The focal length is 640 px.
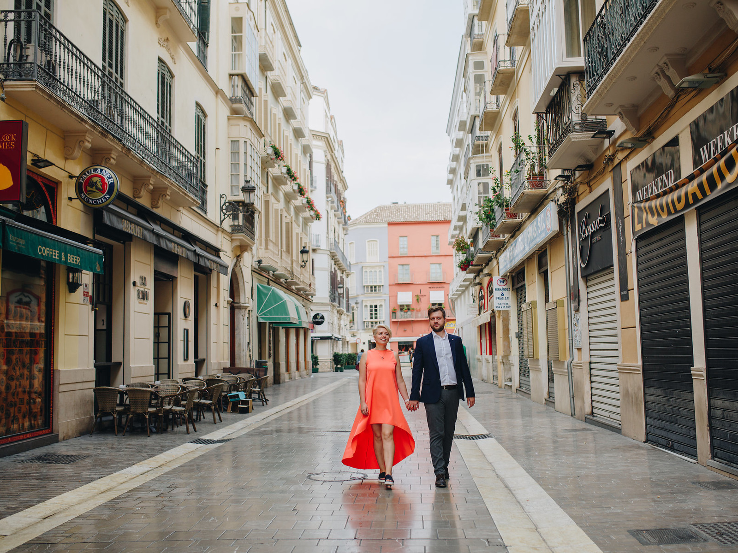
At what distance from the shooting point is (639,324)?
9367mm

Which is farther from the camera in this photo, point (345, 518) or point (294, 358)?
point (294, 358)

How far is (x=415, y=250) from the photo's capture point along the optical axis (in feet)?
237

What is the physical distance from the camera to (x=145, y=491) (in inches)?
266

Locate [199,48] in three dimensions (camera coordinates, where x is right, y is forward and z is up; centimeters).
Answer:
(-483, 1831, 651)

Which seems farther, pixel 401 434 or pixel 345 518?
pixel 401 434

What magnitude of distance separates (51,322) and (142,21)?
740 centimetres

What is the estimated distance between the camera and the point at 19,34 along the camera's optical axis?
30.6ft

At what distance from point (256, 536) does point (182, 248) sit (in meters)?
10.8

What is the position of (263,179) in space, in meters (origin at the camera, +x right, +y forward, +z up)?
(-4.30, 26.11, 3.97)

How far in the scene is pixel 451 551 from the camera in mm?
4460

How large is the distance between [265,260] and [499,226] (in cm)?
1016

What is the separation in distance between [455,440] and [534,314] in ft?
24.5

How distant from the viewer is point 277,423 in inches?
515

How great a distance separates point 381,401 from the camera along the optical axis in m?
6.71

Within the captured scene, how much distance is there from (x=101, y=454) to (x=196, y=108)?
11.8 m

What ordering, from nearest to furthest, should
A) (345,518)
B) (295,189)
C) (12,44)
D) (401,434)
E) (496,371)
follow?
(345,518) < (401,434) < (12,44) < (496,371) < (295,189)

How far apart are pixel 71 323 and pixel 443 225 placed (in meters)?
63.4

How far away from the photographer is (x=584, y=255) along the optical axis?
12.1 metres

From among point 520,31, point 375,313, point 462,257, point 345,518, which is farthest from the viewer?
point 375,313

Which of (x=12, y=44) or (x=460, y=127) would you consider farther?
(x=460, y=127)

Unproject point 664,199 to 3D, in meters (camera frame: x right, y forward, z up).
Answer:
(3.74, 8.00, 0.98)

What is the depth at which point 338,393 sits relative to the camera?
2241cm
